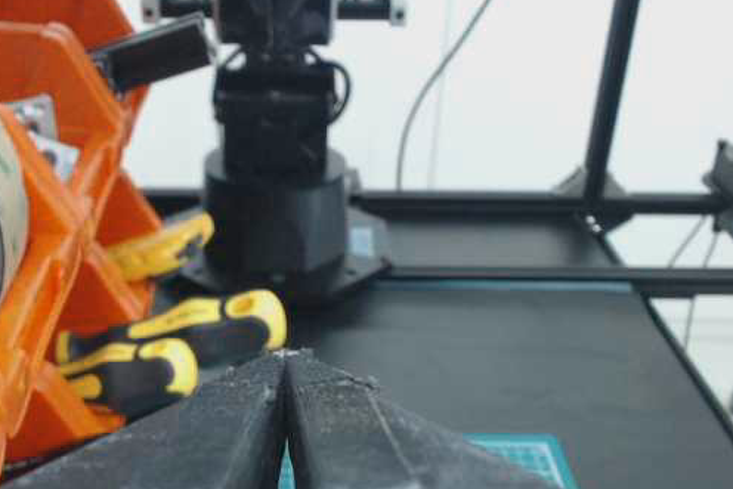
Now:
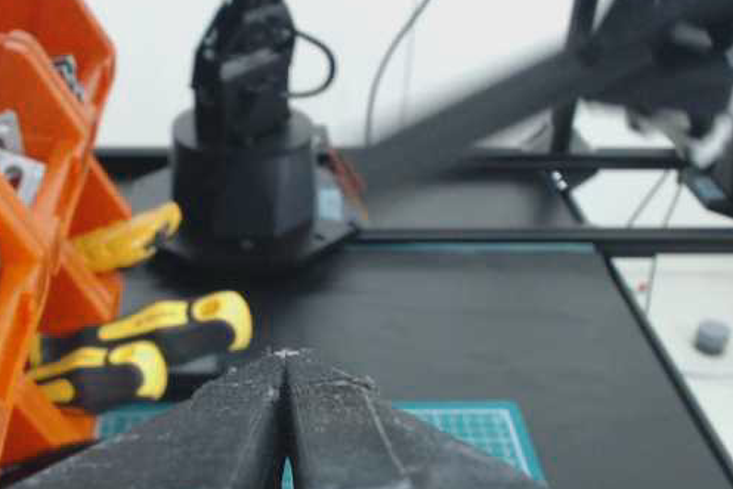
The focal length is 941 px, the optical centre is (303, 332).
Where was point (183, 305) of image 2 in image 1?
[216, 302]
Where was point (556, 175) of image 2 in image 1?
[590, 218]
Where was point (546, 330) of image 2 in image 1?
[584, 365]
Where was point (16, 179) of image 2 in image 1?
[51, 159]
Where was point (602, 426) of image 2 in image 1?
[645, 460]
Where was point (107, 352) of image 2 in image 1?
[136, 347]
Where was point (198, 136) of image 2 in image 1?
[229, 168]
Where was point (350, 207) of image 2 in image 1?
[383, 245]
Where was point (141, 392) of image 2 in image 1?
[171, 387]
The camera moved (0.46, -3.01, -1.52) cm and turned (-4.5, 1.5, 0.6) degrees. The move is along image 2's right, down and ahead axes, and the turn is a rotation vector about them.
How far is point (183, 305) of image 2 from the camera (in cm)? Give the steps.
Match in image 1: (216, 302)
Lens distortion: small
Corrected for the turn = (216, 302) rotated by (4.5, -1.5, -0.6) degrees = (190, 229)
Disparity in y = 229 - 305 = -76 px
Pixels from centre = 229 - 332 = -103 px
Depth = (focal length * move down - pixels from centre * move ahead) / disparity = (941 * (-3.01) - (-103) * (-1.52)) / (-76) = (-2832.41 - 156.56) / (-76) = -2988.97 / (-76) = 39.3 cm
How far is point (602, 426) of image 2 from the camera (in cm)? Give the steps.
Match in image 1: (645, 460)
Lens distortion: small
Corrected for the turn = (645, 460) rotated by (4.5, -1.5, -0.6) degrees = (616, 381)
Disparity in y = 381 - 426 = -45 px
Pixels from centre = 381 - 332 = 49 px
Depth = (focal length * move down - pixels from centre * move ahead) / disparity = (941 * (-3.01) - 49 * (-1.52)) / (-45) = (-2832.41 - (-74.48)) / (-45) = -2757.93 / (-45) = 61.3 cm
